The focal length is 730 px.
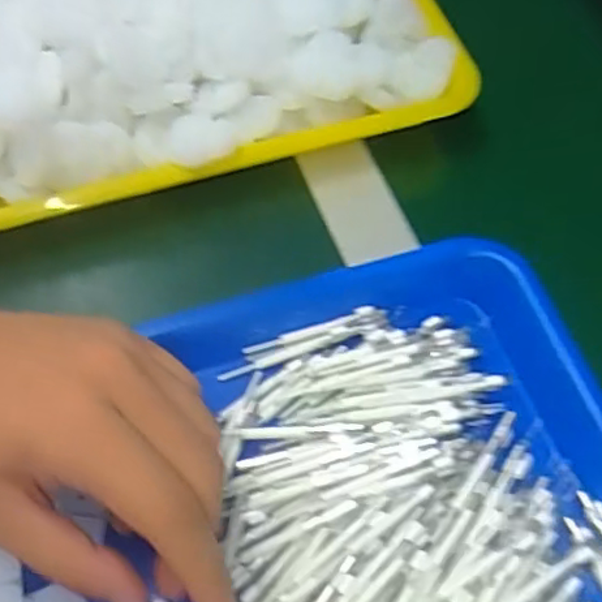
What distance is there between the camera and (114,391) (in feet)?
0.776

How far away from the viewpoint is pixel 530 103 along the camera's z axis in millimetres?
1115

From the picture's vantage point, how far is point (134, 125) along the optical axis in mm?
384

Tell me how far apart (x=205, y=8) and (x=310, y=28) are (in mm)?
57

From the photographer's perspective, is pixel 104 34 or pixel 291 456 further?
pixel 104 34

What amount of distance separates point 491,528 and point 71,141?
268mm

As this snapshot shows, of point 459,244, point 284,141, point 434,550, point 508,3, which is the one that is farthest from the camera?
point 508,3

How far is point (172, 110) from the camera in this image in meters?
0.389

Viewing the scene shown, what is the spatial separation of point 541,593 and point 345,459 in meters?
0.094

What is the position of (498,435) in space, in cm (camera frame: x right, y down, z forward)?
(8.6, 6.0, 32.6)

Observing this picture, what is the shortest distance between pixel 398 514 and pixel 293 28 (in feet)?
0.839

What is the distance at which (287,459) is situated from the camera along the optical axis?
0.317m

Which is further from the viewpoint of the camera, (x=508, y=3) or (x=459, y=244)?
(x=508, y=3)

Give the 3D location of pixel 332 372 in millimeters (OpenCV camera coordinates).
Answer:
(14, 34, 339)

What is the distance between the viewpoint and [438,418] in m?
0.325

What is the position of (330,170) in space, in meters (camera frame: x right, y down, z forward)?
(0.015, -0.070, 0.420)

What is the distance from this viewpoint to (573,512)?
1.043 feet

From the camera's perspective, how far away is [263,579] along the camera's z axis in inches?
11.40

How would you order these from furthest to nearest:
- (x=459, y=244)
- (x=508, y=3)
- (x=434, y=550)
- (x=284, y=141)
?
(x=508, y=3) → (x=284, y=141) → (x=459, y=244) → (x=434, y=550)

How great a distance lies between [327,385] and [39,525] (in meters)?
0.146

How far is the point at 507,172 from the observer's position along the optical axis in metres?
1.190

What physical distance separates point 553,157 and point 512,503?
3.062 feet

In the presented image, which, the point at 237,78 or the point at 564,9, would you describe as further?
the point at 564,9
